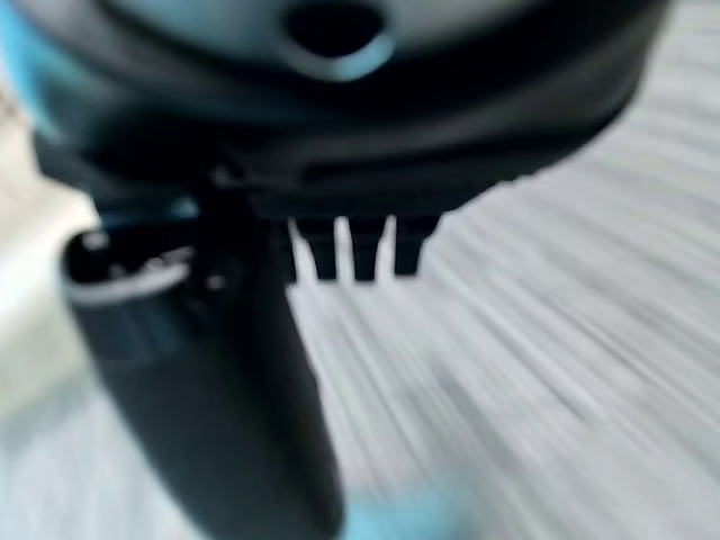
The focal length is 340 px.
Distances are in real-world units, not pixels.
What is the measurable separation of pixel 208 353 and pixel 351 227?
0.259 feet

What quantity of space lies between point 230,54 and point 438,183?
0.132 ft

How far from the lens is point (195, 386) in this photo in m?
0.05

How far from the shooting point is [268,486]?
6.7 cm

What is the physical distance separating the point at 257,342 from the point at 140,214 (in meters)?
0.03

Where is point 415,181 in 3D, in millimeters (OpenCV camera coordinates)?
(11, -19, 65)

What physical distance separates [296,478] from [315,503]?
0.034ft

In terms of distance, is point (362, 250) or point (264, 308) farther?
point (362, 250)

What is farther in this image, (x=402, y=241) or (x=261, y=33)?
(x=402, y=241)

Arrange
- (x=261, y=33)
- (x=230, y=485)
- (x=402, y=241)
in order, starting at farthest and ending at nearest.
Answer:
(x=402, y=241), (x=230, y=485), (x=261, y=33)

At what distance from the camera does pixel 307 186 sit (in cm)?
6.3

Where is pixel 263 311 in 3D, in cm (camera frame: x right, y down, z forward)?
(-1.8, 0.5, 6.3)

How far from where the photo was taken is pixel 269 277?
6.6 cm

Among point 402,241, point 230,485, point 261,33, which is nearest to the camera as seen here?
point 261,33

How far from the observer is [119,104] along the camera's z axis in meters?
0.05

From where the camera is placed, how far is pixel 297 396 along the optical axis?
71 millimetres

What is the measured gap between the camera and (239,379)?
5.8 centimetres

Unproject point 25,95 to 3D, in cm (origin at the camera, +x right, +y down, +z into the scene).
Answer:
(-4.7, -2.6, 4.7)

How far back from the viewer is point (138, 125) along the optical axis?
0.05 meters

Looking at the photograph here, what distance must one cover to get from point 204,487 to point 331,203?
2.31 inches

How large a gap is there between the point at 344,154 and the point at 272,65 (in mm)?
16

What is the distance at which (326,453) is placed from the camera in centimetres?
8.3

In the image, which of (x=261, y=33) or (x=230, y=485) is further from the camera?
(x=230, y=485)
